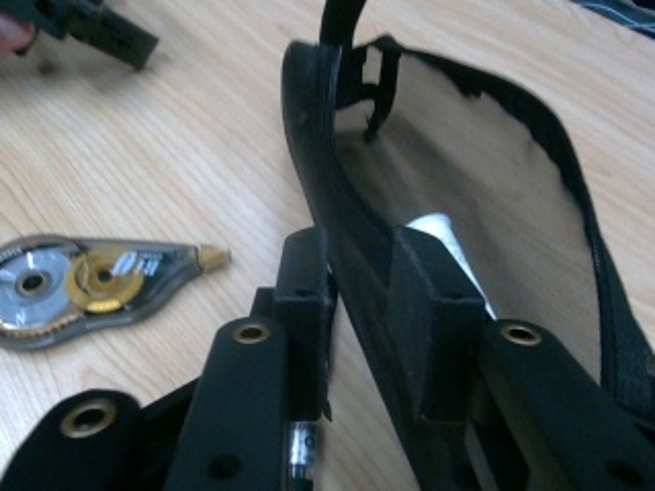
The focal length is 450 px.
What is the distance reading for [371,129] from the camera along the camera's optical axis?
0.870 feet

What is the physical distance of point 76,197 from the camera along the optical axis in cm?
21.8

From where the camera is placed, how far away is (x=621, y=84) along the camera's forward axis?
332mm

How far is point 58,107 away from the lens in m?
0.255

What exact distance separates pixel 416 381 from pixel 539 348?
23 mm

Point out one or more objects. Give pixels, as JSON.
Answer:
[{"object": "small see-through correction tape", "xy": [74, 283]}]

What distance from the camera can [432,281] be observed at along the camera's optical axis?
0.266 ft

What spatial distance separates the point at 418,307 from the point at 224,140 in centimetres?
20.0

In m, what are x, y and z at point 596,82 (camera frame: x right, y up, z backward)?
(0.197, 0.119, -0.330)

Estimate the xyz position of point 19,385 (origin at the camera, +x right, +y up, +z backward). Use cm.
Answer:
(-11.7, -5.3, -16.4)

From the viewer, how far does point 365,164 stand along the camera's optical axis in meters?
0.252

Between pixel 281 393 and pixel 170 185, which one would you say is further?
pixel 170 185

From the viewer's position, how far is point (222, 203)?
226 millimetres

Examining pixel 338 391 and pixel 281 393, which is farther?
pixel 338 391

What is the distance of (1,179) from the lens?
0.220 meters

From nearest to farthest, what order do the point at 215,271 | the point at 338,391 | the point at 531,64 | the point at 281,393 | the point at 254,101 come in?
the point at 281,393
the point at 338,391
the point at 215,271
the point at 254,101
the point at 531,64

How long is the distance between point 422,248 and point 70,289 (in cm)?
14.8

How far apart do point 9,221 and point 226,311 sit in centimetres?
11.6
